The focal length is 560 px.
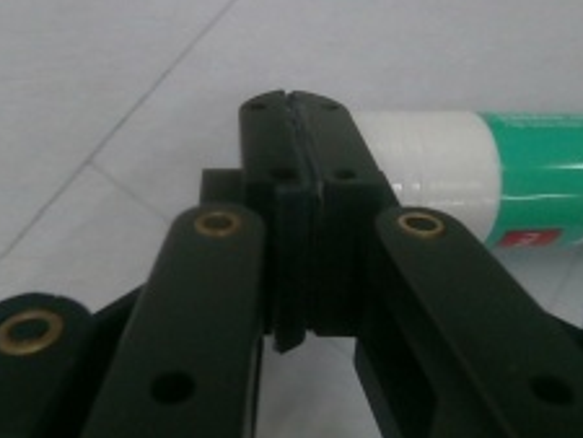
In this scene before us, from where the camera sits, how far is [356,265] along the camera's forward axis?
0.083m

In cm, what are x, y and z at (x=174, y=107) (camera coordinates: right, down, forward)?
(-2.5, -2.4, 11.7)

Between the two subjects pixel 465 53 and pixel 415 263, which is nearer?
pixel 415 263

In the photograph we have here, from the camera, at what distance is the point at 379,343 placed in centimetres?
8.0

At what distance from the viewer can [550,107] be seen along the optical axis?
0.421ft

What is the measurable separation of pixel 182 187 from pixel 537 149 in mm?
66

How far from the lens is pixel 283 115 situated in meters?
0.098

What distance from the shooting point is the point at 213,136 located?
0.381 feet

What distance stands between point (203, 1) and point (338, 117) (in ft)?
0.166

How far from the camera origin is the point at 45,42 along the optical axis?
0.116 meters

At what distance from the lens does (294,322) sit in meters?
0.085

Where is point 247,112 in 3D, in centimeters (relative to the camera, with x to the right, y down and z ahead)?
(-0.8, -1.9, 9.9)

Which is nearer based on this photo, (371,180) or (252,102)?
(371,180)

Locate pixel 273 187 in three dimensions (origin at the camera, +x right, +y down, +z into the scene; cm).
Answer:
(-0.3, -0.4, 8.0)

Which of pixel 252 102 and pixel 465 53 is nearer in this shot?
pixel 252 102

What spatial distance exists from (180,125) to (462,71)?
0.064 meters

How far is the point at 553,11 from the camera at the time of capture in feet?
0.445

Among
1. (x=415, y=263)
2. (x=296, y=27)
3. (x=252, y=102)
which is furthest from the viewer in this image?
(x=296, y=27)

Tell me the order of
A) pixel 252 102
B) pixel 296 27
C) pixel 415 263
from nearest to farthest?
pixel 415 263 → pixel 252 102 → pixel 296 27

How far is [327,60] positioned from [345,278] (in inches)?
2.35

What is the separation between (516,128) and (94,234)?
80 millimetres

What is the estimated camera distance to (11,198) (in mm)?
107
